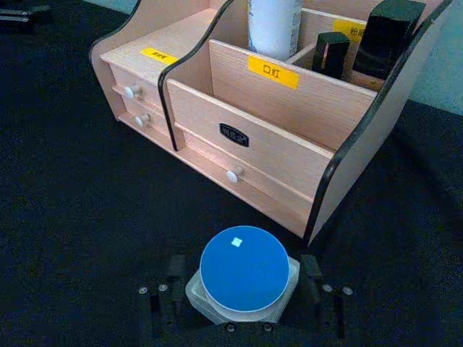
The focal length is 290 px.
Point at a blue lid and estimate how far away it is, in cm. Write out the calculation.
Pixel: (244, 263)
Endpoints: (200, 269), (289, 269)
Size in pixels = 289 - 200 = 89 px
Real size: about 5.0 cm
Distance = focal length * real size / size in pixels = 290 * 5.0 / 89 = 16.3 cm
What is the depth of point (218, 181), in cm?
27.7
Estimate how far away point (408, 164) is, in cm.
28.4
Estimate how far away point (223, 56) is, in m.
0.26
